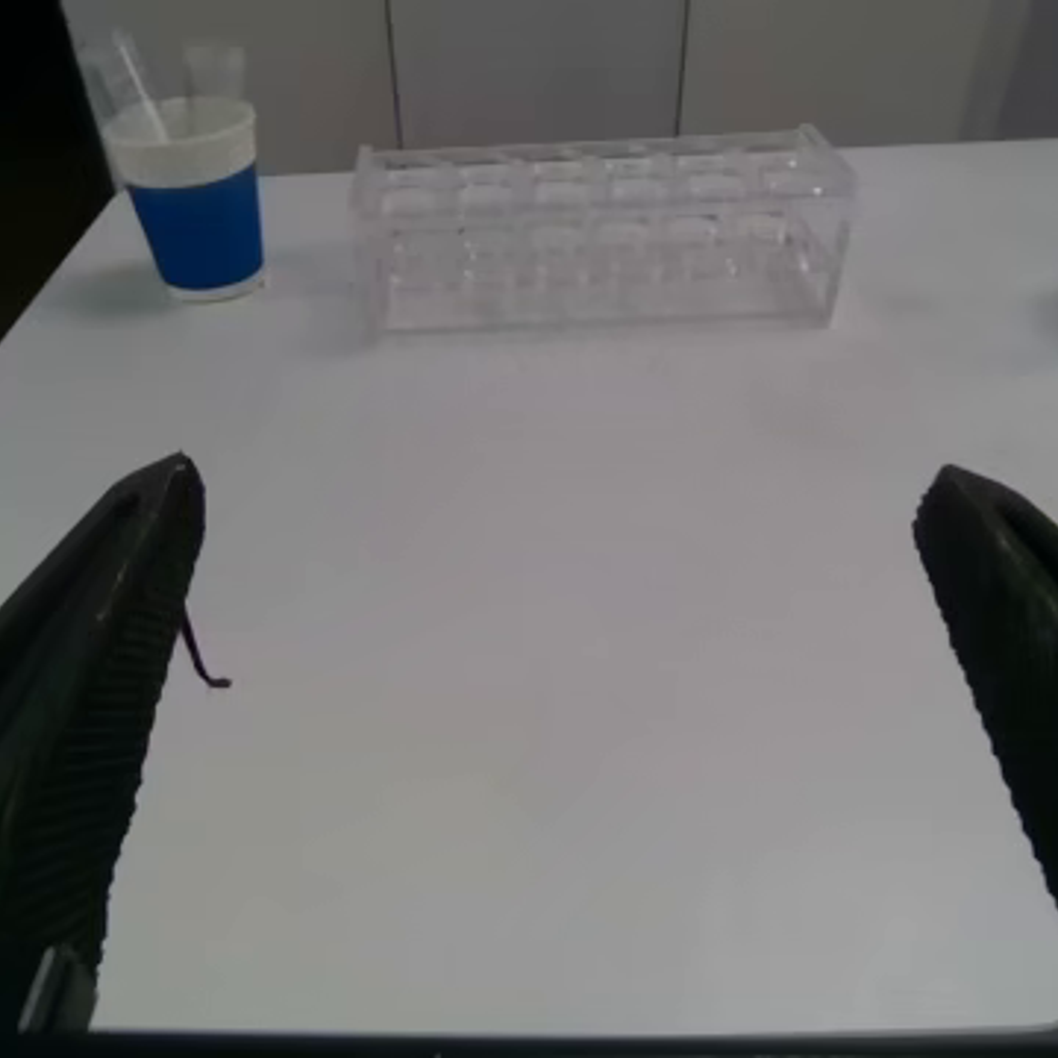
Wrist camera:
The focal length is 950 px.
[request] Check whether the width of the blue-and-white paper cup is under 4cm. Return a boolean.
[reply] false
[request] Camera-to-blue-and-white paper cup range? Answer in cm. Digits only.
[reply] 48.2
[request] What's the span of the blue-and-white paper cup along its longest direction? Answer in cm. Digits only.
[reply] 10.4
